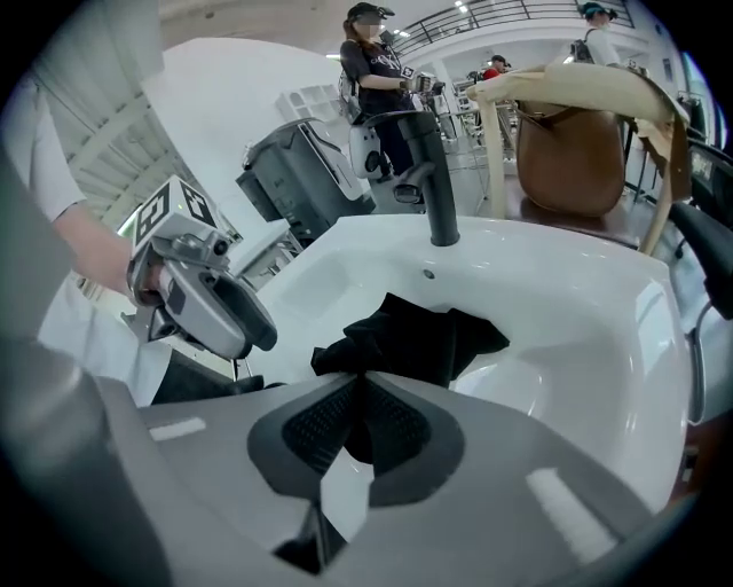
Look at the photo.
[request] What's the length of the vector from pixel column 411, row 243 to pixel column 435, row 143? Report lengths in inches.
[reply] roughly 6.2 in
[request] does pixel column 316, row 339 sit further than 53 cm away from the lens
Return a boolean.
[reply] false
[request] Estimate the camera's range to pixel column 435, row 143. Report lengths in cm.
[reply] roughly 16.7 cm
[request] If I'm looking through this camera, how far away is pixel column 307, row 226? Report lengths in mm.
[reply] roughly 1472 mm
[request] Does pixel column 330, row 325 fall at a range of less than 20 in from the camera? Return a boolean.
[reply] true
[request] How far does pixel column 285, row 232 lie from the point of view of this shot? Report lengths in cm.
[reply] roughly 98.3 cm
